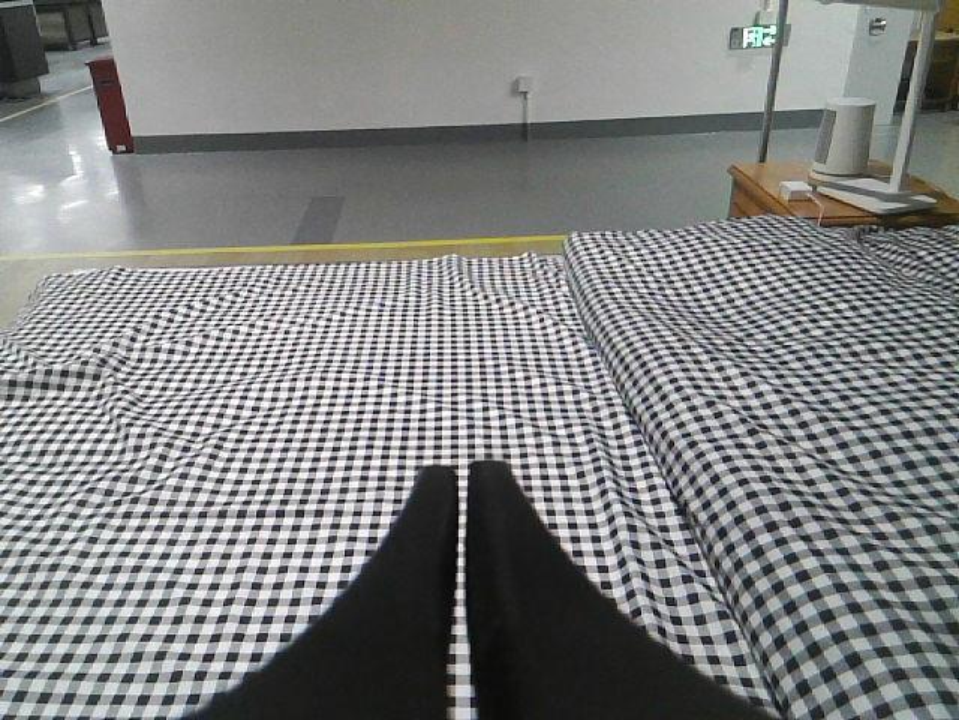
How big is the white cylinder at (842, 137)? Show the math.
True span ≈ 18.3 cm
Opposite edges: (838, 175), (848, 98)
Span in pixels = sqrt((848 - 838)^2 + (175 - 98)^2) = 78 px
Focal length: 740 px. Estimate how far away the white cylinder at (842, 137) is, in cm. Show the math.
Depth = focal length * true span / span in pixels = 740 * 18.3 / 78 = 173.6 cm
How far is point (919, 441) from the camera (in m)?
0.740
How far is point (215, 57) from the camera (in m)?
4.415
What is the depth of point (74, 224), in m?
3.476
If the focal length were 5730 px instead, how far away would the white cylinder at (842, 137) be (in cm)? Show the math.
Depth = focal length * true span / span in pixels = 5730 * 18.3 / 78 = 1344.3 cm
